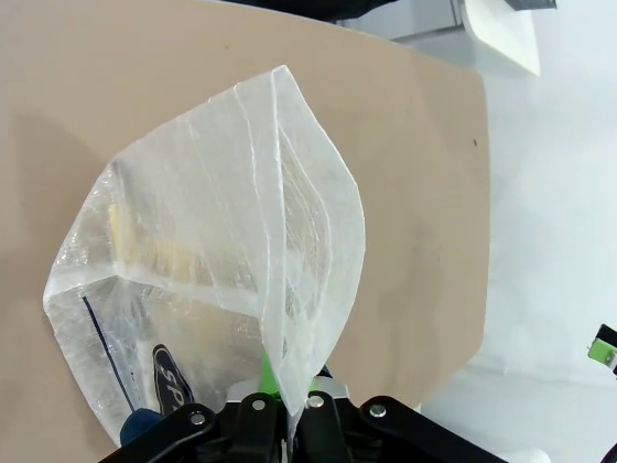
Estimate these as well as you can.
How far back from the lens is pixel <542, 249>? (Unit: m)
Close to 0.995m.
From this vantage point, how far off is pixel <152, 125>? (Unit: m)
Looks like 0.308m.
Estimate depth: pixel <520, 302>. (Unit: m)
That's 1.054m.
Quick one: depth of pixel <114, 355>? (Unit: m)
Its depth is about 0.285m.
How far away from the viewer does pixel <515, 377> sit? (Unit: m)
About 1.079m.
What depth does the camera see pixel <493, 205> at? (Unit: m)
1.101m, roughly.
Give me the depth of pixel <307, 438>. (Unit: m)
Maybe 0.090m.
